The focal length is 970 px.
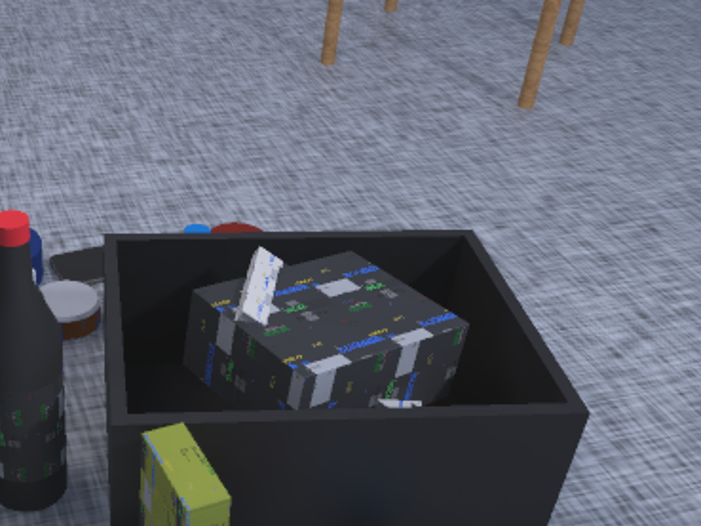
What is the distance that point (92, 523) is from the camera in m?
0.883

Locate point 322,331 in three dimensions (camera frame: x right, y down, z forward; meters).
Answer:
(-0.026, 0.062, 0.896)

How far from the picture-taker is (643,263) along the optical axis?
1439 mm

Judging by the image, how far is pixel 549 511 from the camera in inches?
36.40

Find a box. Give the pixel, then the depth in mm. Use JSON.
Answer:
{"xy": [325, 340], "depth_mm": 882}

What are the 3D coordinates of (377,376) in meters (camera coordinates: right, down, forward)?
(0.023, 0.103, 0.897)

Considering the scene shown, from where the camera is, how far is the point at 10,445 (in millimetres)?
834

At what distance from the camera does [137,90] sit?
5.741 ft

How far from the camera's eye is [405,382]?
3.065 ft

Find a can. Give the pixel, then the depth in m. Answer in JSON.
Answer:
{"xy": [73, 308], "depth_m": 1.107}

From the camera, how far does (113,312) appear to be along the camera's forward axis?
886mm

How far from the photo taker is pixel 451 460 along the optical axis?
0.861 m
